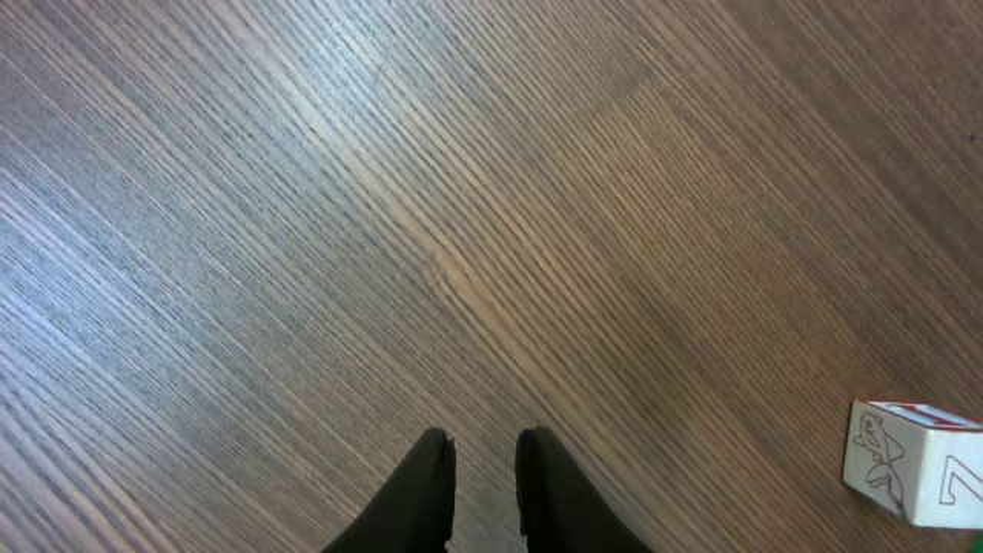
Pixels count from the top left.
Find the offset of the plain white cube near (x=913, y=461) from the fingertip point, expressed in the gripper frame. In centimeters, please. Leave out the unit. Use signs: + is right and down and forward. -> (+12.9, +4.5, +4.0)
